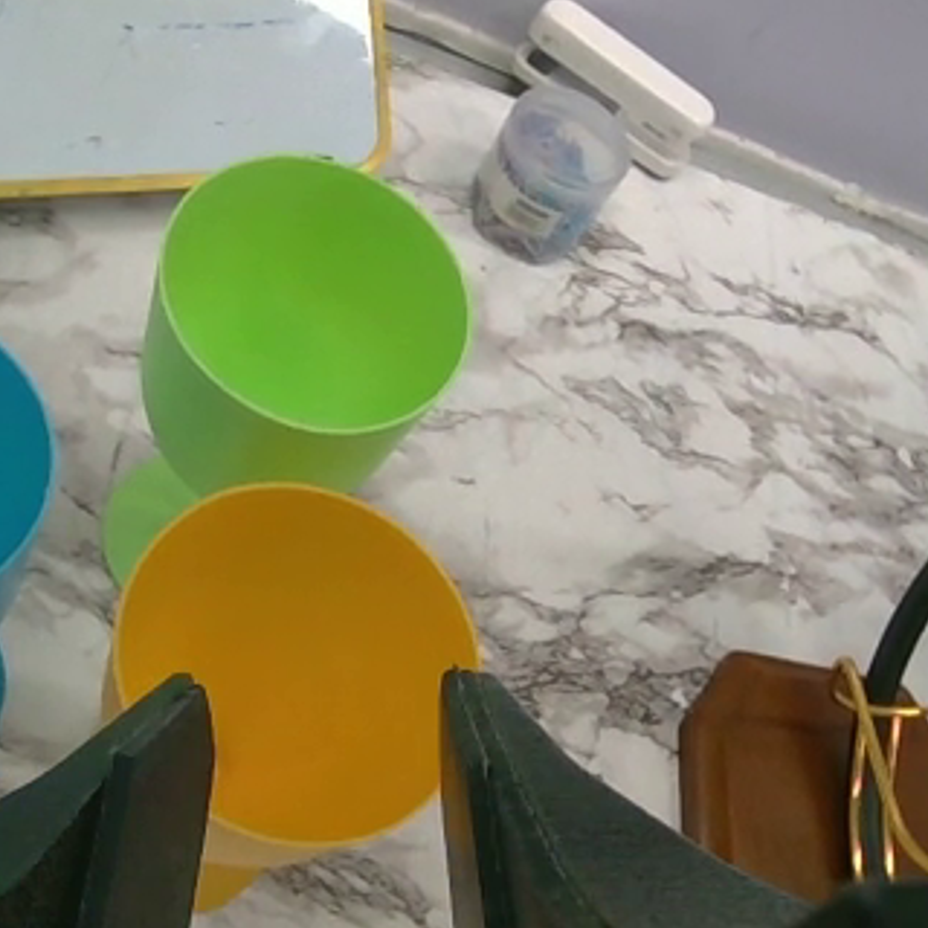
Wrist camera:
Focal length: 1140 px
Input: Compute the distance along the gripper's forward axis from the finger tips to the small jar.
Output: Approx. 14.6 in.
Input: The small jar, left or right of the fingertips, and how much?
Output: 3.5 in right, roughly.
